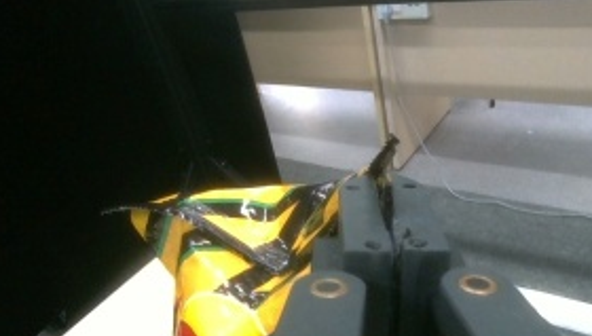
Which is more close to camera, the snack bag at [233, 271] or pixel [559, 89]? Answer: The snack bag at [233, 271].
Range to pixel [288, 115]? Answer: 7.6 feet.
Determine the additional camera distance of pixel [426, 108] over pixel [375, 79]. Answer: 0.9 feet.
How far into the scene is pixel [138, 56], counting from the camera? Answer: 4.4 feet.
